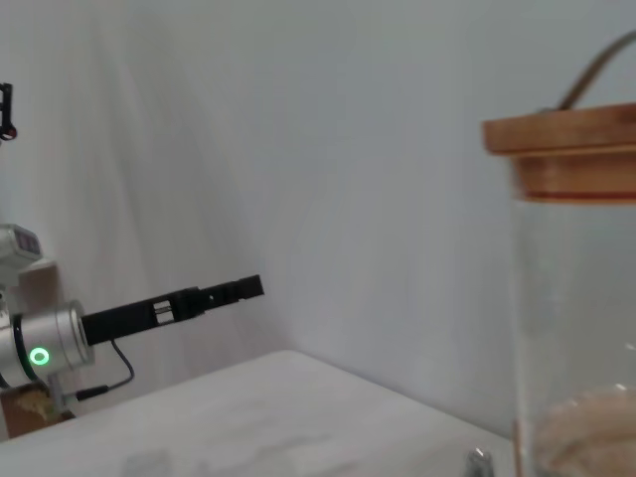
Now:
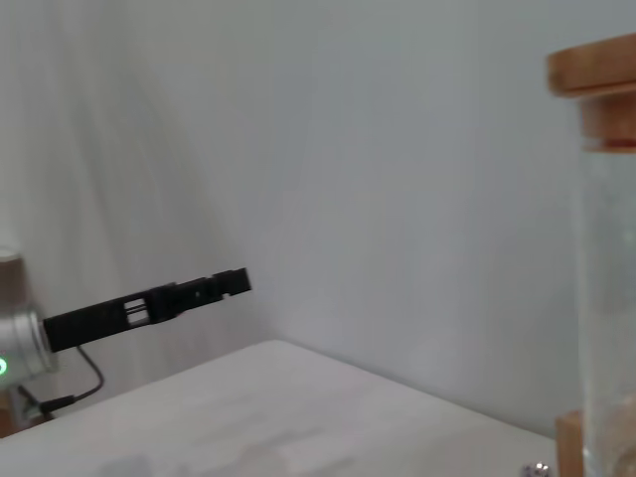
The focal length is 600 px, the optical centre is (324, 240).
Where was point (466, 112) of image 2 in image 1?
[462, 144]
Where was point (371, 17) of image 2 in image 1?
[379, 55]
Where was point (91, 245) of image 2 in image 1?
[123, 254]
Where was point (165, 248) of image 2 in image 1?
[190, 258]
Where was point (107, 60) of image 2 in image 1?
[143, 82]
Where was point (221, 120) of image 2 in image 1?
[244, 142]
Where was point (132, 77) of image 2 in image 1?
[165, 99]
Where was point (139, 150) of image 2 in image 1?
[169, 166]
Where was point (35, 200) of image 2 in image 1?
[72, 209]
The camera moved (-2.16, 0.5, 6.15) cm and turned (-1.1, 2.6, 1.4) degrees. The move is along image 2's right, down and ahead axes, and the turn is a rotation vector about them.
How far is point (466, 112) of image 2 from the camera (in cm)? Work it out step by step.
In image 1: (462, 144)
Lens distortion: small
Corrected for the turn = (462, 144) rotated by (1.1, -2.6, -1.4) degrees = (432, 130)
Shift in x = 432 − 466 = -34 px
Pixels from centre = 432 − 324 = 108 px
Depth = (focal length × move right − pixels from centre × move ahead) / shift = (600 × (-2.16) − 108 × 6.15) / (-34) = (-1296 − 664.2) / (-34) = -1960.2 / (-34) = 57.7 cm
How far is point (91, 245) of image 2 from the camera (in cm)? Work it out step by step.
In image 1: (123, 254)
Lens distortion: small
Corrected for the turn = (123, 254) rotated by (1.1, -2.6, -1.4) degrees = (93, 248)
Shift in y = 248 − 245 = 3 px, too small to triangulate
Estimated depth ≈ 136.2 cm
